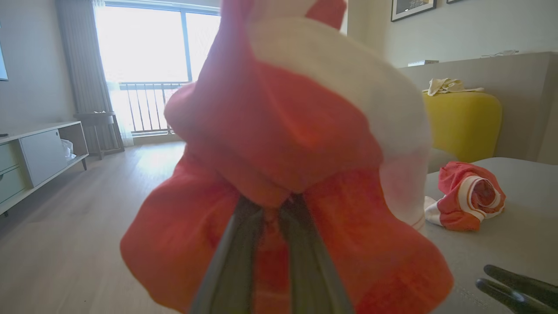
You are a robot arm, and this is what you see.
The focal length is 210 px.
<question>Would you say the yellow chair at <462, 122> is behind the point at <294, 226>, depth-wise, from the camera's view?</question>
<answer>yes</answer>
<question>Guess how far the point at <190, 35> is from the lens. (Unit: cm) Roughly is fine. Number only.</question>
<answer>341</answer>
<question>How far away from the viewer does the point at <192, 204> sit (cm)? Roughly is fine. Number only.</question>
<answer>10</answer>
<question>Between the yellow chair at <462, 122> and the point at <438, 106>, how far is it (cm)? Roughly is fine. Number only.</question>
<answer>16</answer>
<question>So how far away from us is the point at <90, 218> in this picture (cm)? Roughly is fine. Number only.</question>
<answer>123</answer>
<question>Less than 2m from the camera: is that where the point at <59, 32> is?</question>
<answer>no</answer>
